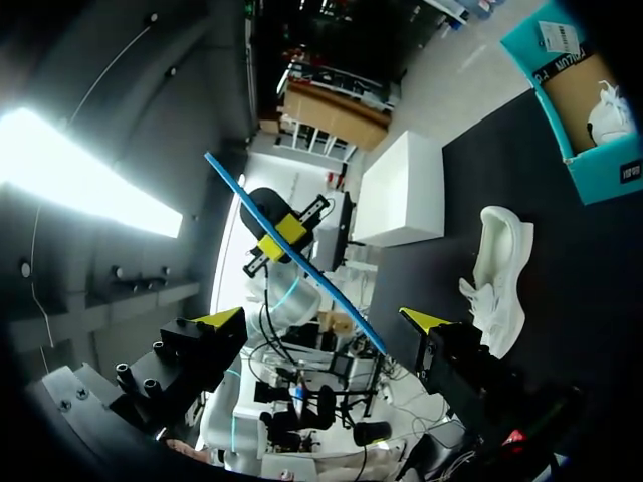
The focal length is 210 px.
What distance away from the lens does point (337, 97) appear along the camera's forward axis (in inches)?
112.62

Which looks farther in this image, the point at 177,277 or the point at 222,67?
the point at 177,277

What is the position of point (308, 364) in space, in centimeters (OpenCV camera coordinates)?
(-16.3, 143.1, 209.0)

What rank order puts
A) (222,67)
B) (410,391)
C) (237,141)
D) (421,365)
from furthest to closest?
(237,141) → (222,67) → (410,391) → (421,365)

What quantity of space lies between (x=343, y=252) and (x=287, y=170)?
3.810 metres

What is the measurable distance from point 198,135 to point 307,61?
8.145 feet

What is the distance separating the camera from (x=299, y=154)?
5.024 m

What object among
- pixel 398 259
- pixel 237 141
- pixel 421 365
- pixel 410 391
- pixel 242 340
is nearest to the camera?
pixel 421 365

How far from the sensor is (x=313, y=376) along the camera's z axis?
2.217 metres

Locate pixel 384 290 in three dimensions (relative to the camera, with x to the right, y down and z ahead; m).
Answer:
(0.239, 0.211, 0.793)

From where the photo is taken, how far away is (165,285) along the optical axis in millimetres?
3031

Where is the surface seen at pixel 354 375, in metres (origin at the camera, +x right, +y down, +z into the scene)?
(0.297, 1.334, 1.729)

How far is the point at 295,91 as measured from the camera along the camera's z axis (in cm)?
277.3

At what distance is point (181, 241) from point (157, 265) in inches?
36.70

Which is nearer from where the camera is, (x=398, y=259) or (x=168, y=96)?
(x=398, y=259)

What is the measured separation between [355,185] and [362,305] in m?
2.503

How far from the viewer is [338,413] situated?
2.007 metres

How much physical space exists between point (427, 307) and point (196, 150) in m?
4.559

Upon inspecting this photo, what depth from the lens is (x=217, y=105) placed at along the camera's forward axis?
3390 millimetres

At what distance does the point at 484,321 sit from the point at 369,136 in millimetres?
3599

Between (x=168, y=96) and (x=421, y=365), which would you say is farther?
(x=168, y=96)

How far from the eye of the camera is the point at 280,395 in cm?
357.6

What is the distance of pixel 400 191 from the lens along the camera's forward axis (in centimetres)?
54.4
